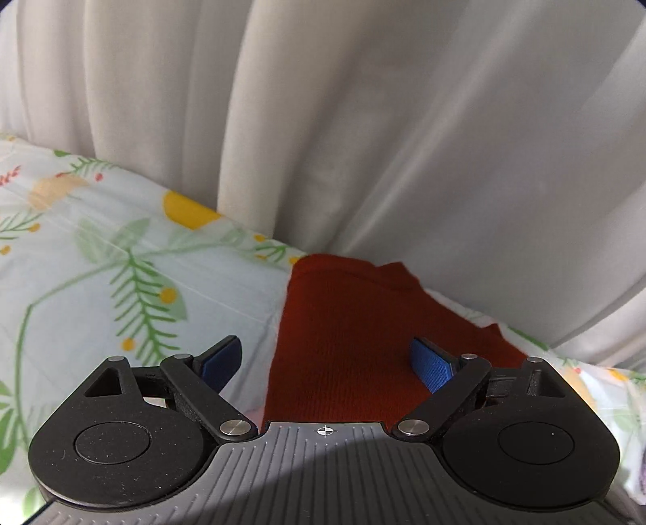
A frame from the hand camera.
Point to the floral bedsheet. -> 121,259
How far away does the point at 144,112 sit from the point where this was shot (m)? -> 0.234m.
Measure how far the point at 463,127 and the point at 313,199 are from each other. (in m) -> 0.157m.
